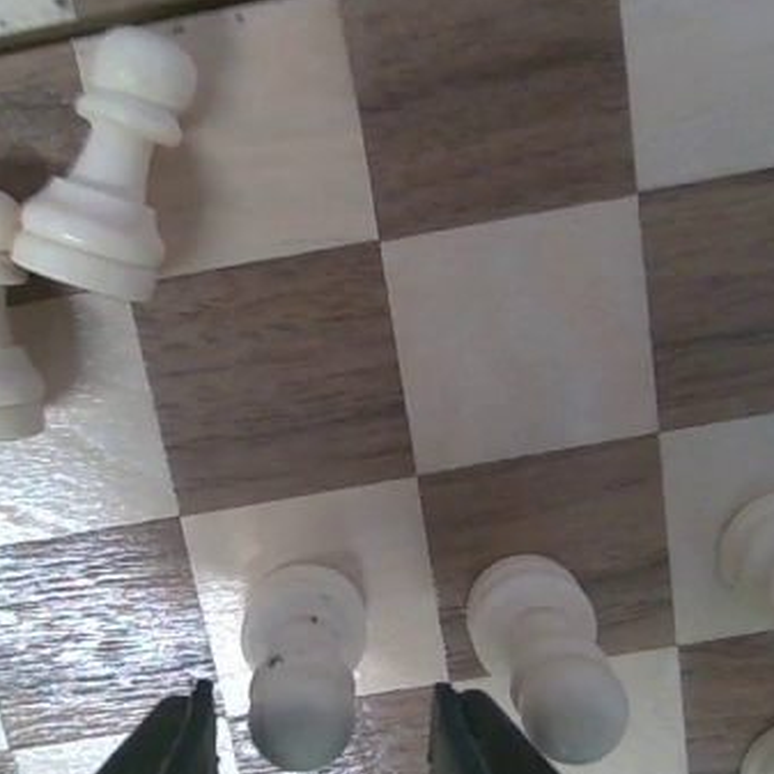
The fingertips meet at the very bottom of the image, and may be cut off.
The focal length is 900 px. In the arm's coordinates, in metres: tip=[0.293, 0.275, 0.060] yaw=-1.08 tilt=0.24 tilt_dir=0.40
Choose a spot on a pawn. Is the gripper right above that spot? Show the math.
Pawn: pixel (90, 237)
Going straight down, the gripper lands at: (324, 738)
Gap right in the image ≈ -0.023 m
Gap up in the image ≈ 0.052 m
Image right, in the arm's axes = (cos(yaw), sin(yaw)) = (cos(-1.08), sin(-1.08)) = (0.471, -0.882)
Image up, in the arm's axes = (-sin(yaw), cos(yaw)) = (0.882, 0.471)
Move = gap right × image right + gap up × image up = -0.023 × (0.471, -0.882) + 0.052 × (0.882, 0.471) = (0.035, 0.045) m
Goal = tip + move = (0.293, 0.275) + (0.035, 0.045) = (0.328, 0.320) m
Distance to move = √(0.035² + 0.045²) = 0.057 m
Lined up (within 0.02 m)? 0.057 ≥ 0.02, so no
